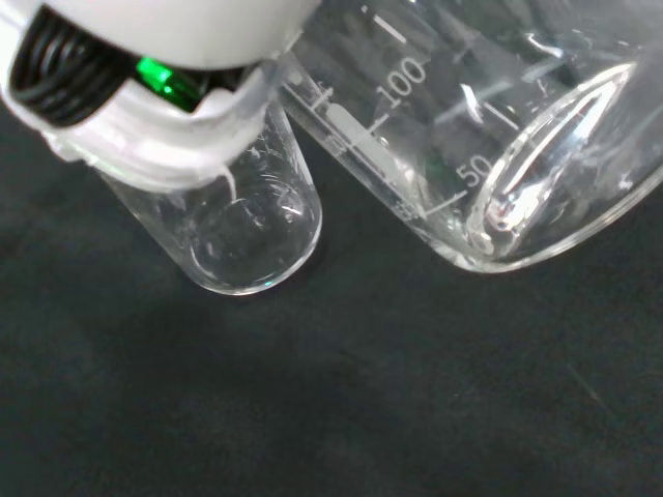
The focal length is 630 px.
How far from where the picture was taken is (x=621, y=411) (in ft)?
0.65

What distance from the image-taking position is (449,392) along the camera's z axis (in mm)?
213

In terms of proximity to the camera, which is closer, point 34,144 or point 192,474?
point 192,474

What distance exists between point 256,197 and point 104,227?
81 millimetres

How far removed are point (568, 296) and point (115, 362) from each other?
17.1 cm

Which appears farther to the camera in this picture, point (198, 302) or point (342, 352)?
point (198, 302)

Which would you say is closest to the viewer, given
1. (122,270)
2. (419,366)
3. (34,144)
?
(419,366)

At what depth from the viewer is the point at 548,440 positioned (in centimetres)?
19.8

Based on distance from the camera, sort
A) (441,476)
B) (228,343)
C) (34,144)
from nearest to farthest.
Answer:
1. (441,476)
2. (228,343)
3. (34,144)

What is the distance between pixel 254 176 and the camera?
25.0 cm

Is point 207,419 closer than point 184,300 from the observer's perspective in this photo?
Yes

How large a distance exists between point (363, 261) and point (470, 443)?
0.08 meters

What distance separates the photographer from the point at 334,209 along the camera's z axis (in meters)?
0.27

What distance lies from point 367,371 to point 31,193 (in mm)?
195

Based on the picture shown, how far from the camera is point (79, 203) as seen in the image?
0.984 feet

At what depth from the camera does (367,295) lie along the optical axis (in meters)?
0.24

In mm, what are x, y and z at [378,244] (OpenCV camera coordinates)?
(18, -2, 251)

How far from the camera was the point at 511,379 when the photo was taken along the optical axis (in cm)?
21.1

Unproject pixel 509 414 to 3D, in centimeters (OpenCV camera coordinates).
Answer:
(5.6, 5.3, 20.5)

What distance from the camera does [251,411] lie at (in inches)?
8.84

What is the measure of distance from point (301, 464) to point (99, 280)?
124 millimetres

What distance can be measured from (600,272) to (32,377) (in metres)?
0.22

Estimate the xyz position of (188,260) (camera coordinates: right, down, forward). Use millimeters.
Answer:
(-57, 4, 247)
